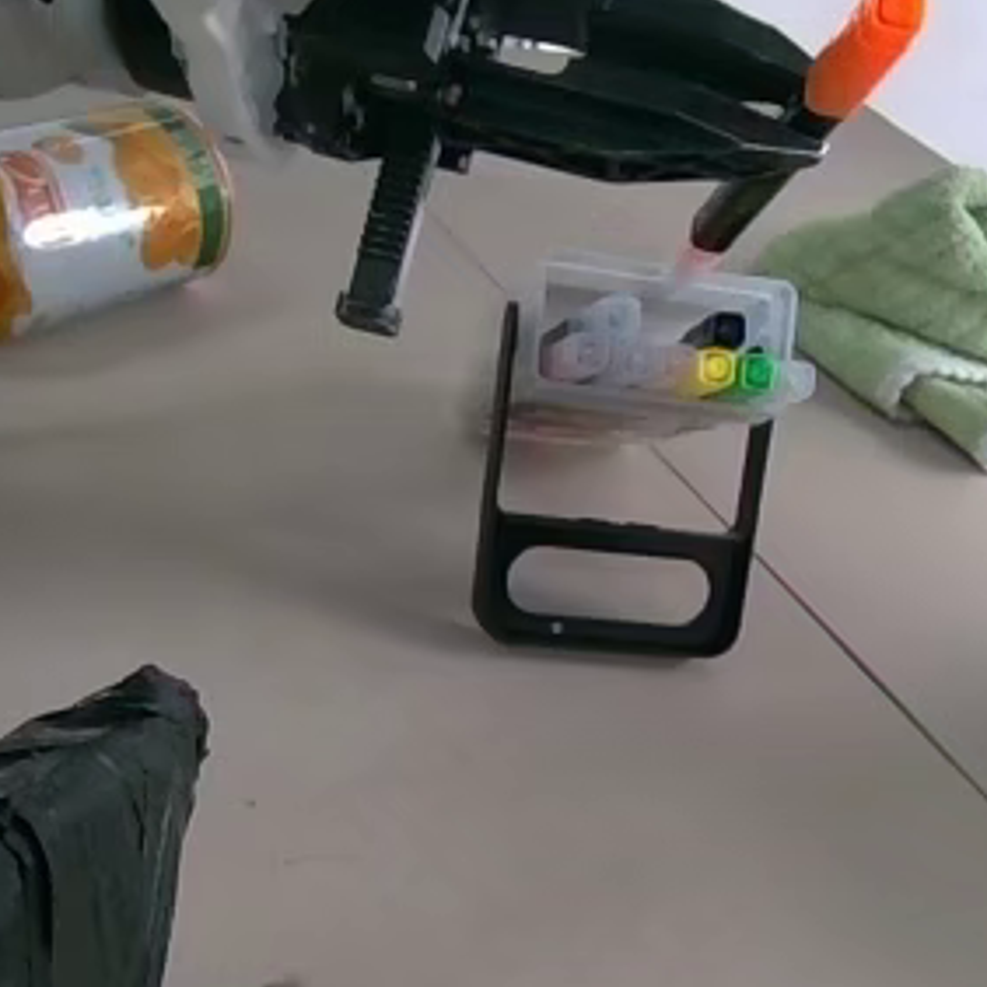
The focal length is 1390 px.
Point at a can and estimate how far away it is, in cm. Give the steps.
Location: (12, 232)
Endpoints: (32, 128), (73, 312)
Apparent span = √((73 − 32)² + (312 − 128)²) = 189 px
Real span ≈ 5.6 cm
Depth = focal length × real span / apparent span = 1390 × 5.6 / 189 = 41.2 cm
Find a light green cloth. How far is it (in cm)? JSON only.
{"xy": [943, 302], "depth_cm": 52.2}
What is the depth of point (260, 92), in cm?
26.9
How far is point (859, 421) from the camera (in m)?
0.52
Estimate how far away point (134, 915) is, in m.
0.09
